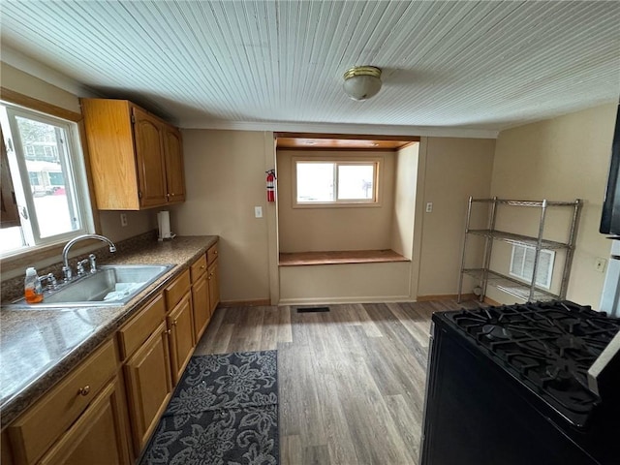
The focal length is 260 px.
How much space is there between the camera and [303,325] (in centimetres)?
279

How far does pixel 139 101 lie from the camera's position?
2.14 meters

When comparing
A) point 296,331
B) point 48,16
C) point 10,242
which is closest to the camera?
point 48,16

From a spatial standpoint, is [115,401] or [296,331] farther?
[296,331]

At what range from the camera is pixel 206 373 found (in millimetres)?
2041

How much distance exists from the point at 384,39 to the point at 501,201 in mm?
2537

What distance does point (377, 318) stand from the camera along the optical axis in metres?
2.95

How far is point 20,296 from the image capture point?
4.37 ft

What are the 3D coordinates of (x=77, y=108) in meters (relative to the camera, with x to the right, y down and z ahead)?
(-1.63, -0.87, 1.79)

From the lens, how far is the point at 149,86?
5.96ft

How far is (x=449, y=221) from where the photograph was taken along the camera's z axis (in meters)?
3.27

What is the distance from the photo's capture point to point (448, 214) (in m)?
3.25

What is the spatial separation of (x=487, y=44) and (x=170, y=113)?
259 centimetres

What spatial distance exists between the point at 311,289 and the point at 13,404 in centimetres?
269

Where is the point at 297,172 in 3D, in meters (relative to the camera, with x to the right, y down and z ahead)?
(-0.18, -0.86, 3.70)

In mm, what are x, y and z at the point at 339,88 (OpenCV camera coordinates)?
(211, -1027, 1823)

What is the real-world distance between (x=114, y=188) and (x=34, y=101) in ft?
2.09

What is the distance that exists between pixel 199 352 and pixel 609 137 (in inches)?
154

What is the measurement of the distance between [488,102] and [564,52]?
0.79 meters

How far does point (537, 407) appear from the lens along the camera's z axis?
27.2 inches

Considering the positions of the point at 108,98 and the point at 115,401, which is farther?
the point at 108,98

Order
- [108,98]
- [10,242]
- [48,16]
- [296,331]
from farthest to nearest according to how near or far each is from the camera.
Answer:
[296,331], [108,98], [10,242], [48,16]

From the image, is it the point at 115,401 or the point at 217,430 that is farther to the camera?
the point at 217,430
